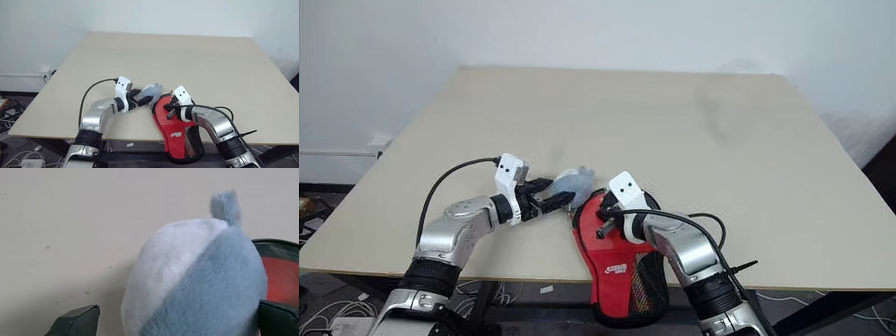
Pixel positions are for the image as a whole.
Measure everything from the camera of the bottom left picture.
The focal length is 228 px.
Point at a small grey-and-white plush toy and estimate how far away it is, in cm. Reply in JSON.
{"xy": [194, 311], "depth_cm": 8.1}
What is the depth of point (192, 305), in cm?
8.1
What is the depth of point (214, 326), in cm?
8.4
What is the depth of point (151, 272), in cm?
8.8
